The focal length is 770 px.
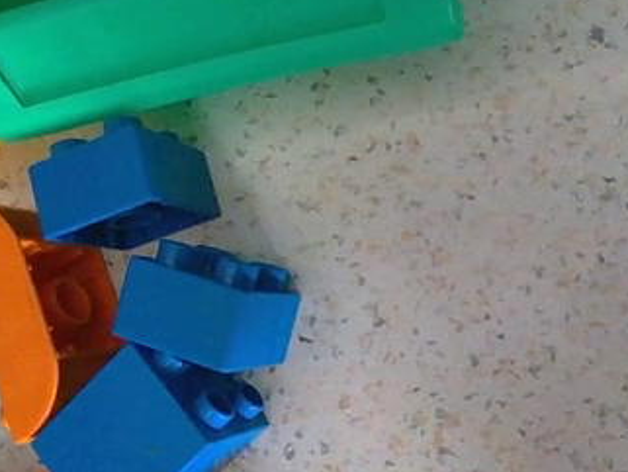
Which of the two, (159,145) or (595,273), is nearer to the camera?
(595,273)

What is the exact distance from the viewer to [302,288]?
0.668 feet

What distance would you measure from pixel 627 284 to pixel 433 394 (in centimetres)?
5.4

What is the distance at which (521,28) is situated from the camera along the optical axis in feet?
0.614

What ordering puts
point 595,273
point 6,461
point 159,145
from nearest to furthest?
point 595,273 → point 159,145 → point 6,461

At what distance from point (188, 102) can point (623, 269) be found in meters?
0.124

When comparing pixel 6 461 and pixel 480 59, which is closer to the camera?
pixel 480 59

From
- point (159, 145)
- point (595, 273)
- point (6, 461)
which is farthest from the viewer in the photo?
point (6, 461)

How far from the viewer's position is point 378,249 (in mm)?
196

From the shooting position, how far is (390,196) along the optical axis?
0.196 metres

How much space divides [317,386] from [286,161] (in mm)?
60

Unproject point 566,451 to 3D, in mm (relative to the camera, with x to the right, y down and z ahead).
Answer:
(60, 51, 173)

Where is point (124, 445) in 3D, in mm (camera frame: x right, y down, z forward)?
(-44, 49, 183)

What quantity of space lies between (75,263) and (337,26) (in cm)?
10.0

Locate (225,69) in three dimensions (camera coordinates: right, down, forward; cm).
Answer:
(-1.9, -3.6, 18.0)

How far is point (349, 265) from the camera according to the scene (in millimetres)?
199

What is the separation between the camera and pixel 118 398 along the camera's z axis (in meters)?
0.185

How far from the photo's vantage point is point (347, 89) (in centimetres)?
20.3

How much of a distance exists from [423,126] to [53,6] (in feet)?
0.283

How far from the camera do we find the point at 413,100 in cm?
19.6

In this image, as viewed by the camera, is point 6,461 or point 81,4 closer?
point 81,4

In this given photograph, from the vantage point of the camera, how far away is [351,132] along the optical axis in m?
0.202

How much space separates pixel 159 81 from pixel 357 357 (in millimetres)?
80
